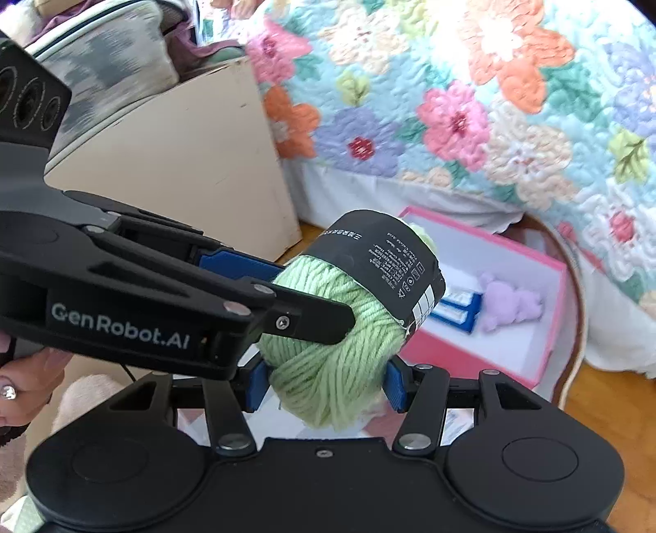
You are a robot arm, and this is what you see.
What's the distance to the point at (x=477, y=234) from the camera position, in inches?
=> Maybe 16.9 in.
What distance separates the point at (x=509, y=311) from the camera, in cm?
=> Approximately 41.0 cm.
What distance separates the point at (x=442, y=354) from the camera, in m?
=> It's roughly 0.350 m from the lens.
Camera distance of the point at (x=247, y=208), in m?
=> About 0.508 m.
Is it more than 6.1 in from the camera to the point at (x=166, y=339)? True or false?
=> false
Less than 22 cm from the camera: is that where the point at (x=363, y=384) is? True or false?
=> true
